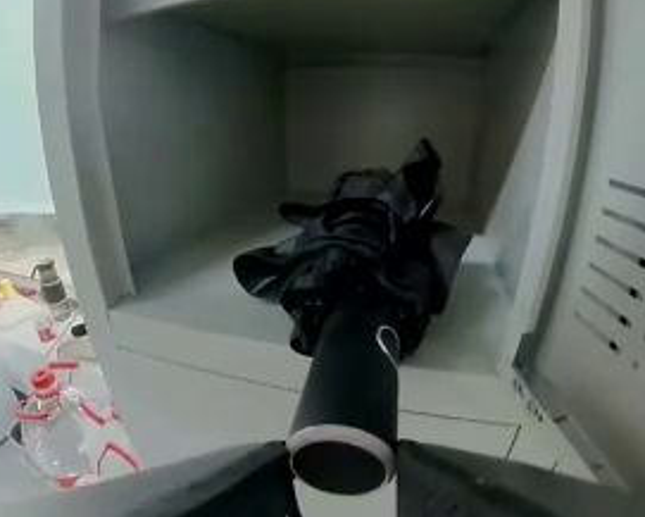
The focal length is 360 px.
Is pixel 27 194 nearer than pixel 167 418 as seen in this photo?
No

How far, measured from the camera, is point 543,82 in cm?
18.6

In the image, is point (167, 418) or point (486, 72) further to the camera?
point (486, 72)

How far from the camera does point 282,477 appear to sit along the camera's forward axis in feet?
0.31

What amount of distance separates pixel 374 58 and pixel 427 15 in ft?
0.74

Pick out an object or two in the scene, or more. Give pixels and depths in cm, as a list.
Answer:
- umbrella (355, 260): 14.4 cm
- locker (79, 96): 17.4 cm

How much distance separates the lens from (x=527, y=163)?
0.726 ft

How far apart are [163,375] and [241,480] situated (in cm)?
16.4

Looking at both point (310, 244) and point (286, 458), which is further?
point (310, 244)

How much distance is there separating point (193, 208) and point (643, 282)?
1.116 feet

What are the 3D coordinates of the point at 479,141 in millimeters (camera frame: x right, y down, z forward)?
(198, -150, 422)

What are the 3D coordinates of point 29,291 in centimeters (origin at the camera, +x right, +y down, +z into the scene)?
(-128.9, 13.6, 133.6)

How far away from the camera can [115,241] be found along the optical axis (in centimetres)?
21.6

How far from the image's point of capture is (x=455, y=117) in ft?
1.54

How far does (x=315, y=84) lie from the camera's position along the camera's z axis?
1.670 feet

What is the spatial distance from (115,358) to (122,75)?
20.2cm

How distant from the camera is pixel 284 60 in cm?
49.9

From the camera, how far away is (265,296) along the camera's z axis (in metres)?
0.22
